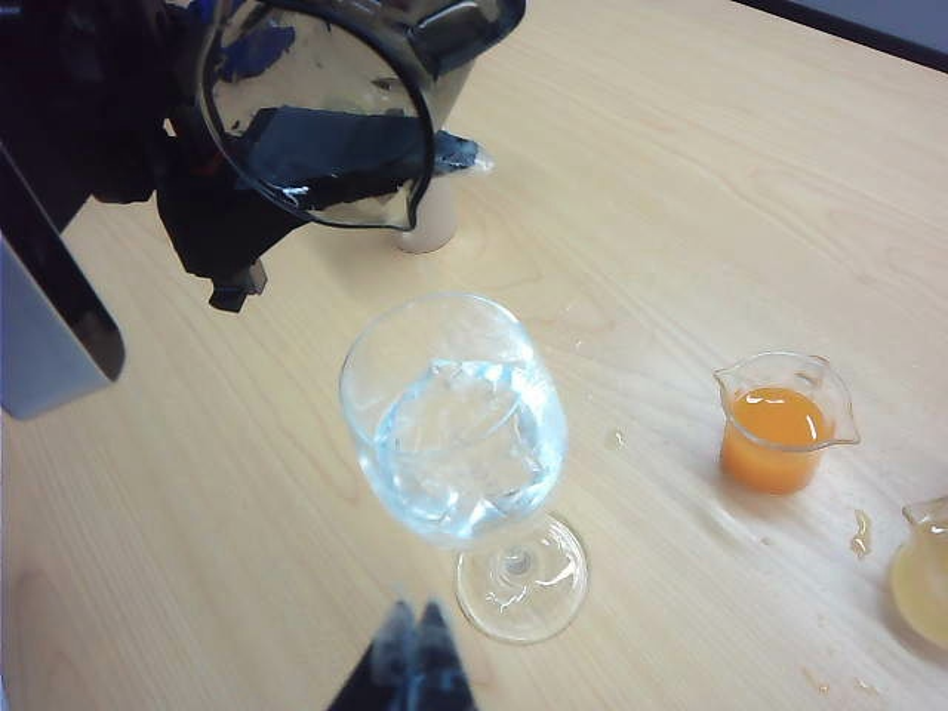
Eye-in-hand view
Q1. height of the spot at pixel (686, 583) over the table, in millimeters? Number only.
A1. 0

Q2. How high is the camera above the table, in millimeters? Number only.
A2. 371

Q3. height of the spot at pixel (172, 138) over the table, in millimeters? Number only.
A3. 271

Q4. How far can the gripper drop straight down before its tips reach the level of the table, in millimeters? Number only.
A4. 275

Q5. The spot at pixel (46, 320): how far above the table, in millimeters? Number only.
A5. 286

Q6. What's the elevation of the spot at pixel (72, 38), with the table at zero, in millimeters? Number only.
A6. 305

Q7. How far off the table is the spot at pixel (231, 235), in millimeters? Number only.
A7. 247

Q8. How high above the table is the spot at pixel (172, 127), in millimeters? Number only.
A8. 273

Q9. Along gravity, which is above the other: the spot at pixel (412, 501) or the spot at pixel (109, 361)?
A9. spot at pixel (109, 361)

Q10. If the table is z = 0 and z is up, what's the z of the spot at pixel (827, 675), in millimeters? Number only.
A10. 0

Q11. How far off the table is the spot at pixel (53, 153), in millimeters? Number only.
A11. 284

